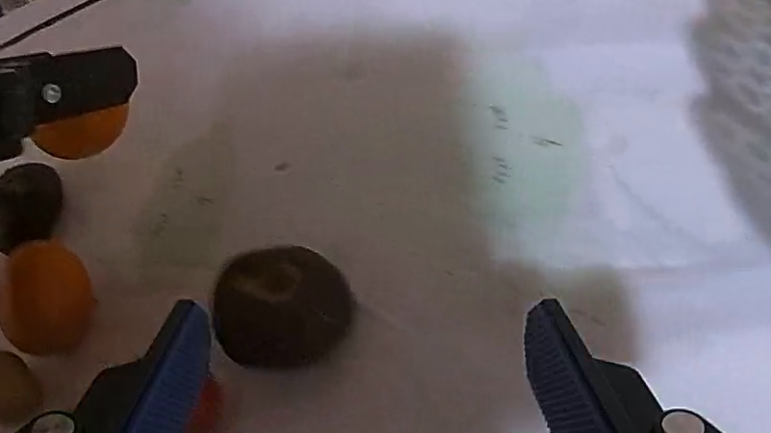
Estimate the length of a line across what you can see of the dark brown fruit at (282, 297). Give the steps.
Actual span ≈ 3.6 cm
Edge pixels: (275, 246), (292, 371)
Span in pixels = √((292 − 275)² + (371 − 246)²) = 126 px
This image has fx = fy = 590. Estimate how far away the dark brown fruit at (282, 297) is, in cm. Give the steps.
Distance = focal length × actual span / span in pixels = 590 × 3.6 / 126 = 16.9 cm
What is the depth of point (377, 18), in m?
0.251
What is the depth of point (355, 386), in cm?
16.0
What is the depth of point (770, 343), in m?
0.134
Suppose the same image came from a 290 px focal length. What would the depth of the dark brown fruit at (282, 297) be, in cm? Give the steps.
Distance = focal length × actual span / span in pixels = 290 × 3.6 / 126 = 8.3 cm
